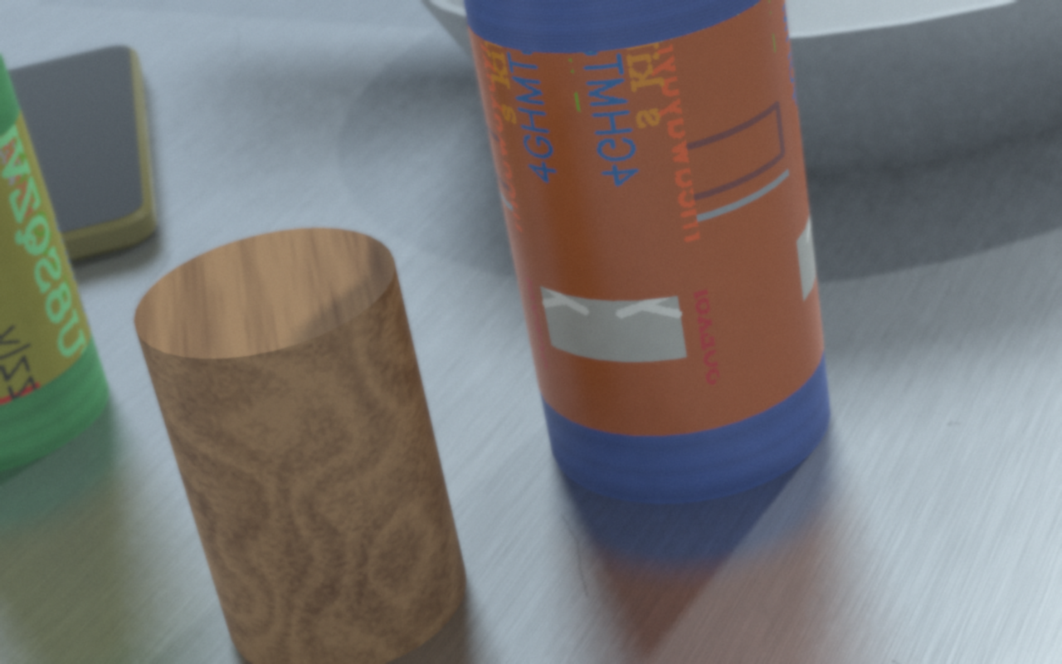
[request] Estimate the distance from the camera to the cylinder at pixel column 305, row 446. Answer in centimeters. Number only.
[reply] 30.9
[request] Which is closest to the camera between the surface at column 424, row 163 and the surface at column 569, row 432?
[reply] surface at column 569, row 432
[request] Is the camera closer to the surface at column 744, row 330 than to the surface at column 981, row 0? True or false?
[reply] true
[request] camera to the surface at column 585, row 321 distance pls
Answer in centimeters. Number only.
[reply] 34.4
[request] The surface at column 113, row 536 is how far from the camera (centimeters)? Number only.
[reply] 38.1
